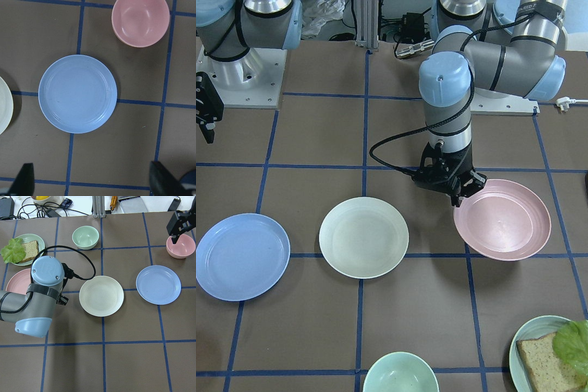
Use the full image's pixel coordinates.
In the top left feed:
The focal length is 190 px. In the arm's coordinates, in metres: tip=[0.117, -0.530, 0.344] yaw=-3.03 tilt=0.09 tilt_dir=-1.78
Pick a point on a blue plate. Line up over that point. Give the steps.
Blue plate: at (78, 93)
Going straight down, the gripper lands at: (77, 116)
Gap right in the picture: about 0.002 m
Gap up in the picture: about 0.062 m
Picture right, in the arm's axes = (cos(yaw), sin(yaw)) = (cos(-3.03), sin(-3.03)) = (-0.994, -0.111)
Picture up, in the arm's axes = (-sin(yaw), cos(yaw)) = (0.111, -0.994)
Move = gap right * picture right + gap up * picture up = 0.002 * (-0.994, -0.111) + 0.062 * (0.111, -0.994) = (0.005, -0.062) m
Goal = tip + move = (0.117, -0.530) + (0.005, -0.062) = (0.122, -0.592) m
Distance to move = sqrt(0.005^2 + (-0.062)^2) = 0.062 m
Already lined up (within 0.02 m)? 0.062 >= 0.02, so no
